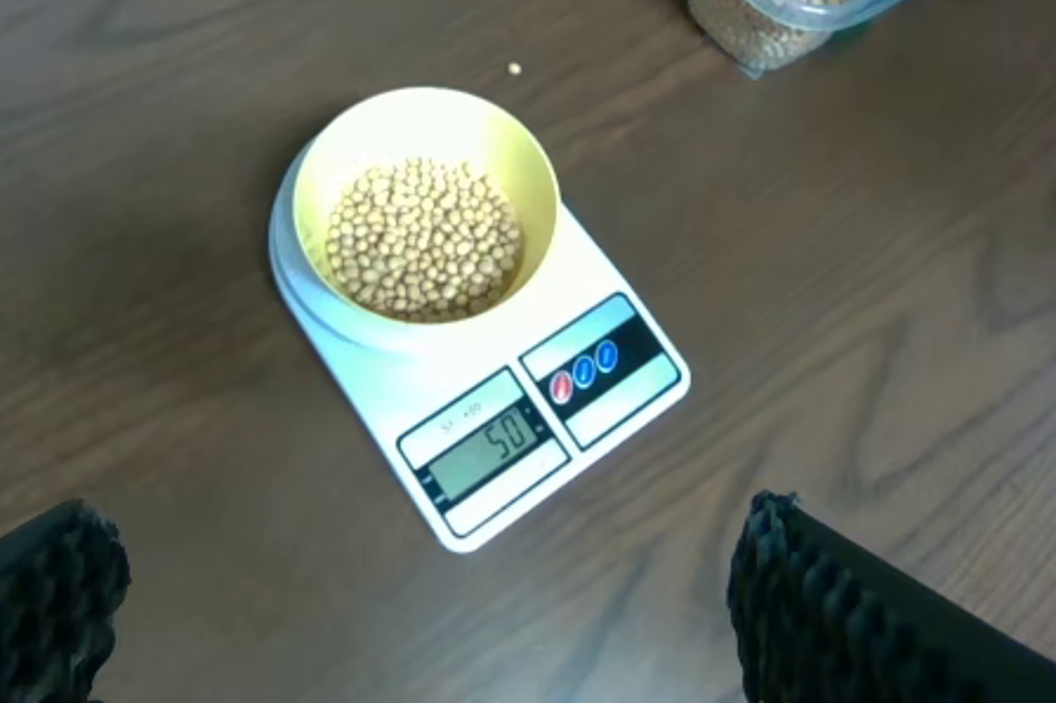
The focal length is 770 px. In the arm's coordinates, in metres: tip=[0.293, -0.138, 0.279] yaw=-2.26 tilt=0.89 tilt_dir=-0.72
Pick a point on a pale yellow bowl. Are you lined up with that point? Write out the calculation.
Pale yellow bowl: at (446, 126)
Spot straight below the gripper: (404, 609)
Gap right in the picture ≈ 0.015 m
Gap up in the picture ≈ 0.218 m
Picture right, in the arm's axes = (cos(yaw), sin(yaw)) = (cos(-2.26), sin(-2.26)) = (-0.636, -0.772)
Picture up, in the arm's axes = (-sin(yaw), cos(yaw)) = (0.772, -0.636)
Move = gap right × picture right + gap up × picture up = 0.015 × (-0.636, -0.772) + 0.218 × (0.772, -0.636) = (0.159, -0.150) m
Target = tip + move = (0.293, -0.138) + (0.159, -0.150) = (0.452, -0.288) m
Length of the move = √(0.159² + (-0.150)²) = 0.219 m
Lined up (within 0.02 m)? 0.219 ≥ 0.02, so no
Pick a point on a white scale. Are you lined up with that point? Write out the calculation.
White scale: at (500, 416)
Spot straight below the gripper: (404, 609)
Gap right in the picture ≈ 0.044 m
Gap up in the picture ≈ 0.087 m
Picture right, in the arm's axes = (cos(yaw), sin(yaw)) = (cos(-2.26), sin(-2.26)) = (-0.636, -0.772)
Picture up, in the arm's axes = (-sin(yaw), cos(yaw)) = (0.772, -0.636)
Move = gap right × picture right + gap up × picture up = 0.044 × (-0.636, -0.772) + 0.087 × (0.772, -0.636) = (0.039, -0.089) m
Target = tip + move = (0.293, -0.138) + (0.039, -0.089) = (0.332, -0.227) m
Length of the move = √(0.039² + (-0.089)²) = 0.097 m
Lined up (within 0.02 m)? 0.097 ≥ 0.02, so no
